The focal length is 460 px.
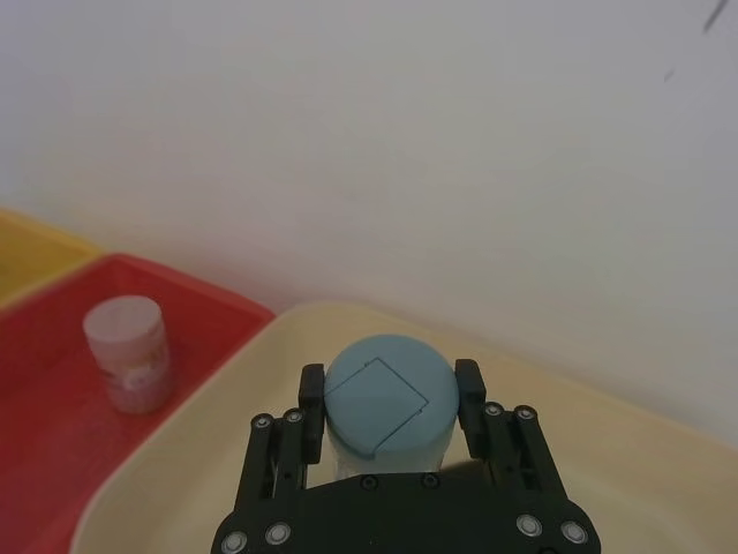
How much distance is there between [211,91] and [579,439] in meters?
0.41

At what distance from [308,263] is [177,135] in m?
0.17

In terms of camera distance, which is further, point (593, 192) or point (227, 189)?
point (227, 189)

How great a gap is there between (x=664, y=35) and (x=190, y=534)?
393 mm

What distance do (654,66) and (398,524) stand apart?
25.8 cm

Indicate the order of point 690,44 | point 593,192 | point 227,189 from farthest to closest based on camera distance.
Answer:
point 227,189
point 593,192
point 690,44

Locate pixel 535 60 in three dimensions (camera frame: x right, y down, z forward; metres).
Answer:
(0.095, -0.124, 0.259)

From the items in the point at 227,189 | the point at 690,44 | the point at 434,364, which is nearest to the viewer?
the point at 434,364

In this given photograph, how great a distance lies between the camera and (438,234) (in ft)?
1.14

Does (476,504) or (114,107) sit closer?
(476,504)

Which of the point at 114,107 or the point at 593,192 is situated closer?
the point at 593,192

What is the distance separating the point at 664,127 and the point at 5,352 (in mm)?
490

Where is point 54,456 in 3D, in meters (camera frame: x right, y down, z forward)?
(-0.238, 0.135, 0.337)

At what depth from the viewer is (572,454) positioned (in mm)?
347

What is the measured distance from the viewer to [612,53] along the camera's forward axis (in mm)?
241

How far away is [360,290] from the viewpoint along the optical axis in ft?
1.36

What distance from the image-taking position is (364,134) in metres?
0.34

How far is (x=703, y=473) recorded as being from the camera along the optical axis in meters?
0.31

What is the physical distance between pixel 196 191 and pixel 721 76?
416 mm

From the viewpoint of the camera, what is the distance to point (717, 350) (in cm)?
31.1

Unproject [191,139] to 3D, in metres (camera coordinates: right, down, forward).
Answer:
(-0.167, -0.129, 0.420)

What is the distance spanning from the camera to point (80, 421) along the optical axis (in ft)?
1.18

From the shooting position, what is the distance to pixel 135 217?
0.50 metres
